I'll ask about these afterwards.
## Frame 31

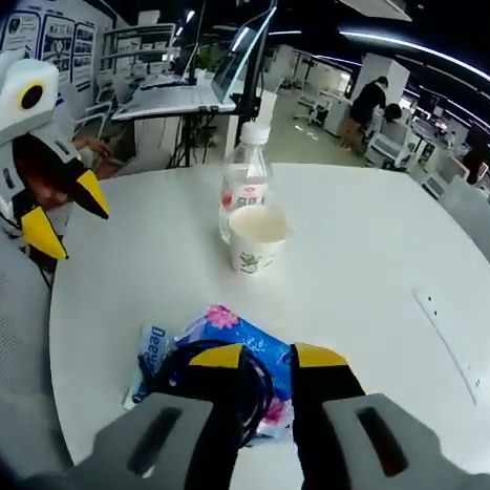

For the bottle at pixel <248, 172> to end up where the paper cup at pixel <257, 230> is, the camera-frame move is 1 cm to the right, 6 cm down and 2 cm forward.
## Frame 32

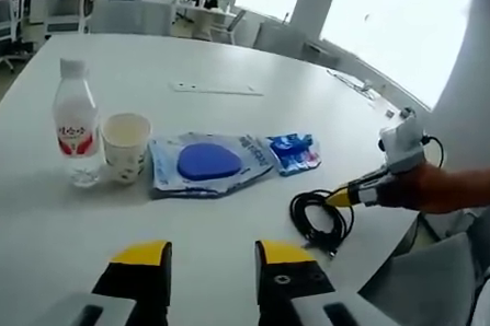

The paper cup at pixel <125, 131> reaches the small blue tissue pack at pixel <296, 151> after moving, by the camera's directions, 29 cm to the right, 3 cm down and 16 cm forward.
